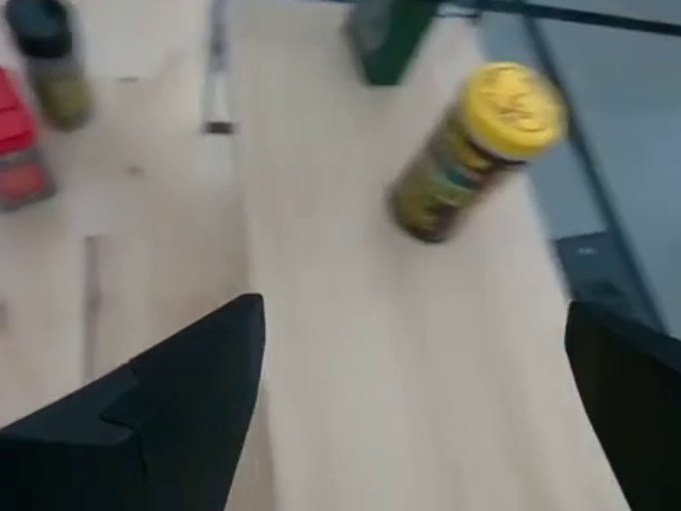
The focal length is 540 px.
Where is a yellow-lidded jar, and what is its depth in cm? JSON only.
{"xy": [504, 119], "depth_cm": 23.9}
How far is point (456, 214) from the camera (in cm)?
29.3
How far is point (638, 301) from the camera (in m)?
0.740
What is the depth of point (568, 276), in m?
0.720
